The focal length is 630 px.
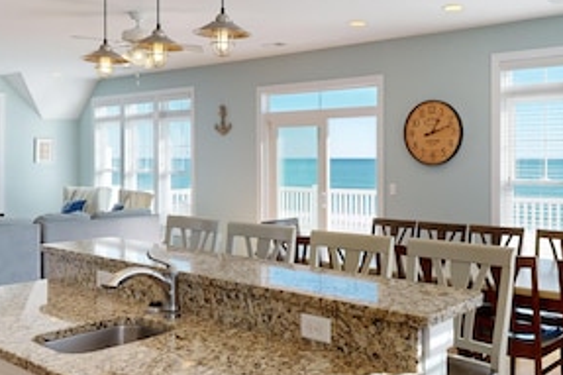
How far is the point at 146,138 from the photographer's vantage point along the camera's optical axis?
942 centimetres

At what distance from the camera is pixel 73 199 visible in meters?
9.68

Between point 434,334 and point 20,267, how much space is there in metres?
5.20

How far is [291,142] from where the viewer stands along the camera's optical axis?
7528mm

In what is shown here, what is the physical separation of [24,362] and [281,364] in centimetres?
73

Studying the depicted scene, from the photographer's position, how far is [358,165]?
22.7ft

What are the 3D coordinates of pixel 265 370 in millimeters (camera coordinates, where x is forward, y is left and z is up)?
(1762, 41, -498)

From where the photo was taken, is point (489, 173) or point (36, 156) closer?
point (489, 173)

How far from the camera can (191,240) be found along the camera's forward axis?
144 inches

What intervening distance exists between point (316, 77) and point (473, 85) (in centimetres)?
197

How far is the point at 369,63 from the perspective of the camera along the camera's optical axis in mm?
6668

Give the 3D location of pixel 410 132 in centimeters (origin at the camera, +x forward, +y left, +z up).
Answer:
(629, -131, 56)

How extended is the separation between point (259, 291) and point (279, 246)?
1.22 m

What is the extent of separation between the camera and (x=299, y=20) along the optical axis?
5.54 metres

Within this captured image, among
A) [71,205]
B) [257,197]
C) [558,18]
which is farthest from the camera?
[71,205]

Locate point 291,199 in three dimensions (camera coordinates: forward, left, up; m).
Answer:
(7.56, -0.12, -0.13)

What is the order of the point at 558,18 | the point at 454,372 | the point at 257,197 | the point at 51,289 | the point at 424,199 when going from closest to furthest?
the point at 454,372 → the point at 51,289 → the point at 558,18 → the point at 424,199 → the point at 257,197

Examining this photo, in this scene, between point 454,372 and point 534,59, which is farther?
point 534,59

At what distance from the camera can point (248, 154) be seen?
25.7 feet

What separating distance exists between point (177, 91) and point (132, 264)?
6.39 meters

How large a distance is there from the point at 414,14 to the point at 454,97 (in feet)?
3.37

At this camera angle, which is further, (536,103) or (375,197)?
(375,197)

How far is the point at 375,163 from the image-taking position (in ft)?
22.1
